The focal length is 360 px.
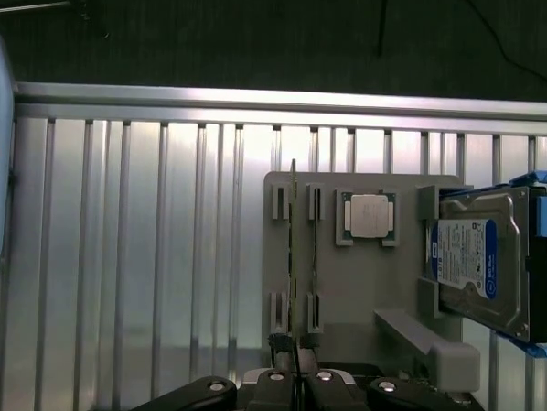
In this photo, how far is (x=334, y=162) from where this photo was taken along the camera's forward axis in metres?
0.384

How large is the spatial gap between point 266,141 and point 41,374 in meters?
0.337

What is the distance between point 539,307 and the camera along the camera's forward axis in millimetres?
224

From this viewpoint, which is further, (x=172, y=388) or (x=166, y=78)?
(x=166, y=78)

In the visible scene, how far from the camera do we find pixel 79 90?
38.2cm

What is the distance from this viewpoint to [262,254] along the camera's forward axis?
372 millimetres

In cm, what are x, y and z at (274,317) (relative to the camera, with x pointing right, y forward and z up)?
(0.1, 35.2, -11.0)

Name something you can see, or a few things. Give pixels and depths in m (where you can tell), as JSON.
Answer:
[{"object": "ram", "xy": [294, 254]}, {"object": "processor", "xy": [369, 215], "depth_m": 0.358}, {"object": "hard drive", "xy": [477, 254], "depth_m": 0.275}, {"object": "fixture", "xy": [349, 291], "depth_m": 0.367}]

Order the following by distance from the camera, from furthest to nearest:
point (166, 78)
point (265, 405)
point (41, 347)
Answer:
1. point (166, 78)
2. point (41, 347)
3. point (265, 405)

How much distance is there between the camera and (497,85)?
1.299 meters

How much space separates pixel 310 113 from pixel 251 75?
3.126ft

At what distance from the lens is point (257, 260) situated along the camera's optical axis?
37.3 cm

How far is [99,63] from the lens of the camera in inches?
49.29

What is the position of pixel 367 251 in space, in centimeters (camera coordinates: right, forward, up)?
(9.6, 36.9, -4.7)

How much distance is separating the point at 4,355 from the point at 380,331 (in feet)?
1.273

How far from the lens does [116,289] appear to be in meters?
0.373

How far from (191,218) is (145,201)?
51 mm

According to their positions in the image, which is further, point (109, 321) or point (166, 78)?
point (166, 78)
